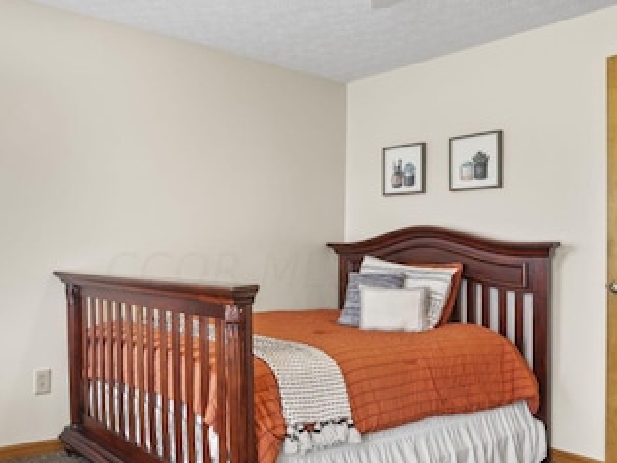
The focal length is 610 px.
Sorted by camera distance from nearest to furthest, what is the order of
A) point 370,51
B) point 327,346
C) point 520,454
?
point 327,346 → point 520,454 → point 370,51

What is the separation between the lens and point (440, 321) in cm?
328

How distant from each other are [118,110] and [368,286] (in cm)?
168

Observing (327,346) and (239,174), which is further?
(239,174)

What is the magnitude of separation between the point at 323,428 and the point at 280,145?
7.53ft

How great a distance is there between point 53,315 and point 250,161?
5.19 feet

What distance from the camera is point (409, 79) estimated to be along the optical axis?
13.4 feet

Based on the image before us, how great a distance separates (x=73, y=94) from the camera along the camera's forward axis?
10.2 feet

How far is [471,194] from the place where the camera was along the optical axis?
370 cm

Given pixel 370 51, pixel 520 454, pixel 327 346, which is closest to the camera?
pixel 327 346

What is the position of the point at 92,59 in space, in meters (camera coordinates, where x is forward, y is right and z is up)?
(3.18, -1.16, 0.91)

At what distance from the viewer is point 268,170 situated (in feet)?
13.2

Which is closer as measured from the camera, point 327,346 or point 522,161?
point 327,346

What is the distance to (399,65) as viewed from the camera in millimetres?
4083

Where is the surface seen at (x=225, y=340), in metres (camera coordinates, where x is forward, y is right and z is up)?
(1.95, -0.27, -0.36)

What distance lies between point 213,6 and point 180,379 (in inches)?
73.7

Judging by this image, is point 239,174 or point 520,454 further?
point 239,174

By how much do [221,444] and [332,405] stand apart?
46 cm

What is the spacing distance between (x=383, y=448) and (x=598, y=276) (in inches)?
58.8

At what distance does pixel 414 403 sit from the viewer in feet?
8.37

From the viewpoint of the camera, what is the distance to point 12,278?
9.39ft

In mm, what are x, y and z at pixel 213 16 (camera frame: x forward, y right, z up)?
(3189, -503, 1108)

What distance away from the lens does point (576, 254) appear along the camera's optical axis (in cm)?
327
